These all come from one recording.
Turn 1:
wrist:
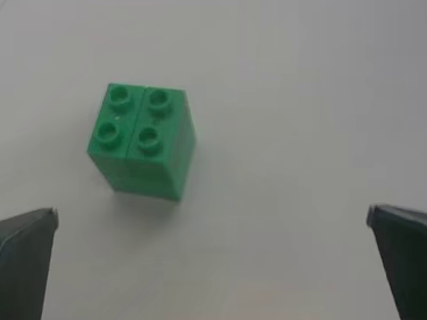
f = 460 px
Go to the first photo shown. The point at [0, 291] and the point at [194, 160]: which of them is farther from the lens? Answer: the point at [194, 160]
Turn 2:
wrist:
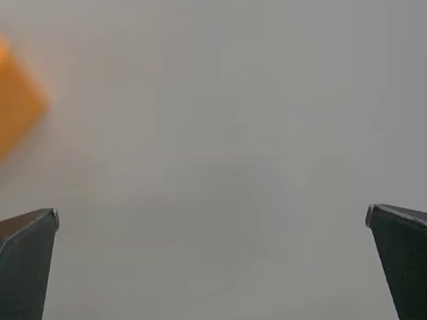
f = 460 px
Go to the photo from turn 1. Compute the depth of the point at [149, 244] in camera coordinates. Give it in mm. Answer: 191 millimetres
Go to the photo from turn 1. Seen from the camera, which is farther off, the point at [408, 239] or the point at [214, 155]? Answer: the point at [214, 155]
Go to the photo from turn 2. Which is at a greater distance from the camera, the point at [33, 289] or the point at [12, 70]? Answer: the point at [12, 70]
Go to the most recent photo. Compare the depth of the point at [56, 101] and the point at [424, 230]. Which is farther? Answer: the point at [56, 101]
